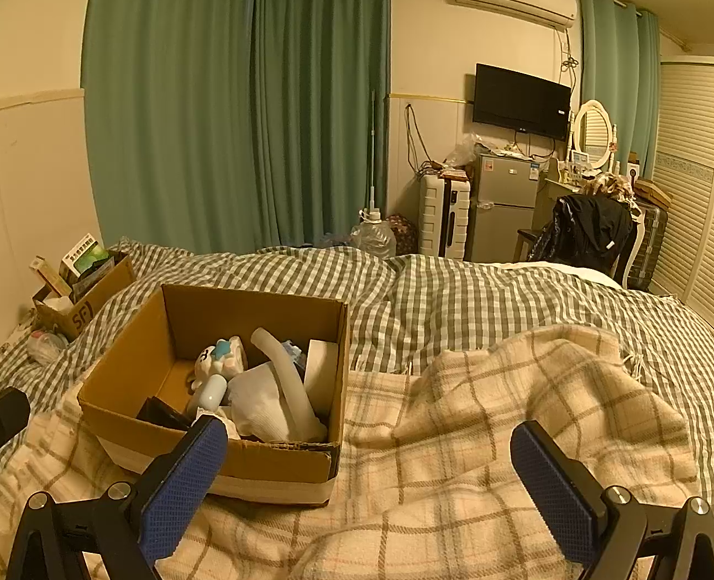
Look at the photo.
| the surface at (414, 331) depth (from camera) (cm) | 46.0 |
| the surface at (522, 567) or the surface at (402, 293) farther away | surface at (402, 293) |
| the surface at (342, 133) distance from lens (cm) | 221.6 |
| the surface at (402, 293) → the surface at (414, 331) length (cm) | 7.8 |
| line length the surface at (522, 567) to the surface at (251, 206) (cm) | 240.4 |
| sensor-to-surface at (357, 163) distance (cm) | 230.0 |
